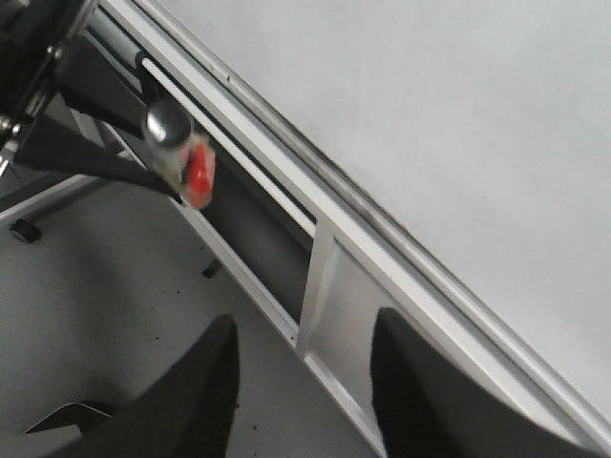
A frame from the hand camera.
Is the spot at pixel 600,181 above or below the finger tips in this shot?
Above.
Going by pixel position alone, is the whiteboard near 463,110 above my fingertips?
Yes.
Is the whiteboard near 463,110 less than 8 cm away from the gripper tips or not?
No.
